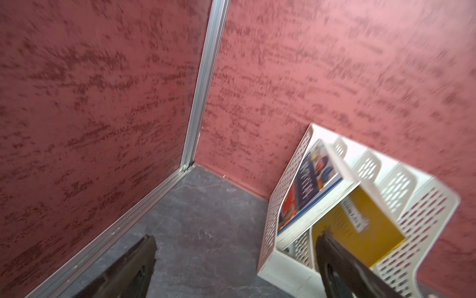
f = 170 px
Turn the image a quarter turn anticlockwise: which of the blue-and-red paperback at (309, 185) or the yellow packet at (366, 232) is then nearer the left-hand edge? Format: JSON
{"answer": "the blue-and-red paperback"}
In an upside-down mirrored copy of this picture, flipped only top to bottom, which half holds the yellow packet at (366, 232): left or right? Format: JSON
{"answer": "right"}
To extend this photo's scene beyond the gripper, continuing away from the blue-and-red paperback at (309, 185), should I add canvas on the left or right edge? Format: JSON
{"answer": "left"}
